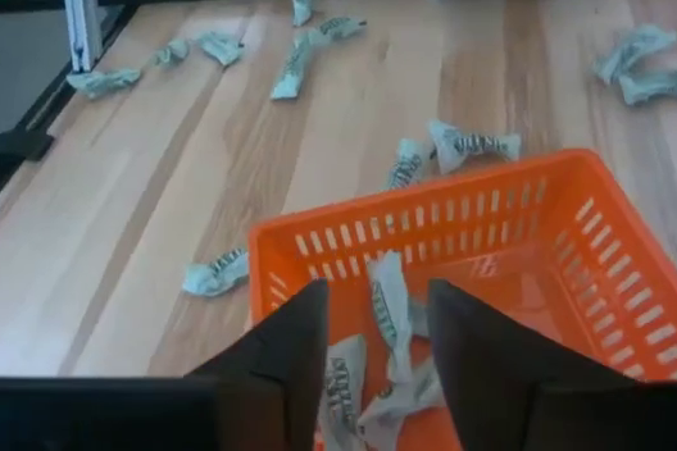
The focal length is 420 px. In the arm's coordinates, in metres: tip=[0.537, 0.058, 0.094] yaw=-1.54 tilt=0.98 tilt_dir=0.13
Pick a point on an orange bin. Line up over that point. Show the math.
Orange bin: pixel (526, 228)
Spot straight below the gripper: (394, 380)
Error right in the image ≈ 0.070 m
Error up in the image ≈ 0.068 m
Image right, in the arm's axes = (cos(yaw), sin(yaw)) = (cos(-1.54), sin(-1.54)) = (0.031, -1.000)
Image up, in the arm's axes = (-sin(yaw), cos(yaw)) = (1.000, 0.031)
Move = error right · image right + error up · image up = 0.070 · (0.031, -1.000) + 0.068 · (1.000, 0.031) = (0.070, -0.068) m
New position = tip + move = (0.537, 0.058) + (0.070, -0.068) = (0.607, -0.010) m
Distance to move = √(0.070² + (-0.068)²) = 0.098 m
Already lined up (within 0.02 m)? 0.098 ≥ 0.02, so no
